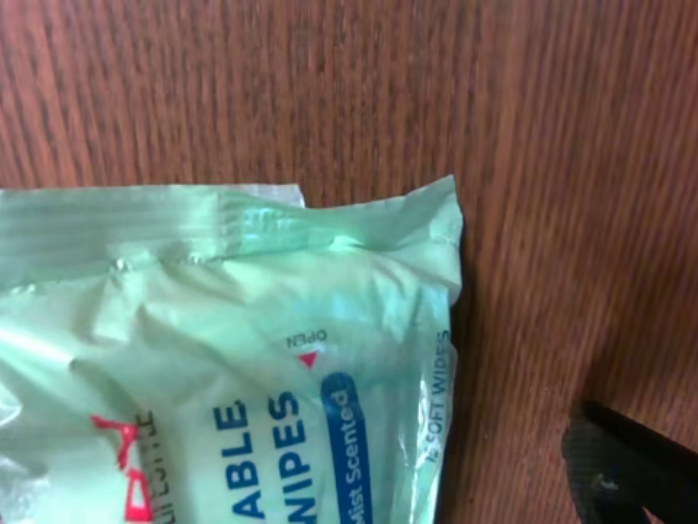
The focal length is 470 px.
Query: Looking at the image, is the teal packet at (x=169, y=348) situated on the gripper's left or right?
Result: Left.
